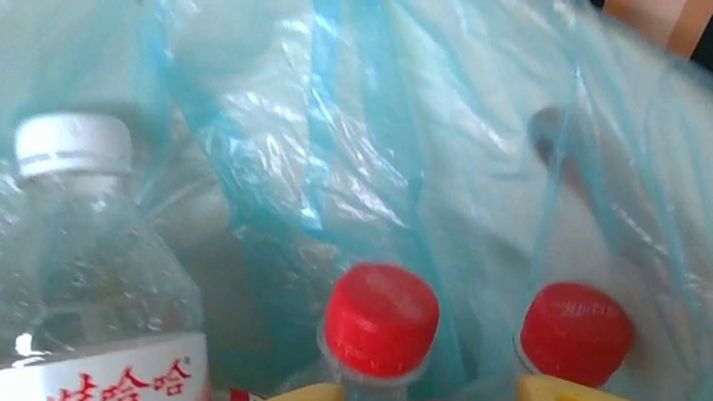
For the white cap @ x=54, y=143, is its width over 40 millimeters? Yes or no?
no
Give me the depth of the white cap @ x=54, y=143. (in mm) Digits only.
170
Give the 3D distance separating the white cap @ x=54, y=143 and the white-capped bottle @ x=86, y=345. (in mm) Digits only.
61
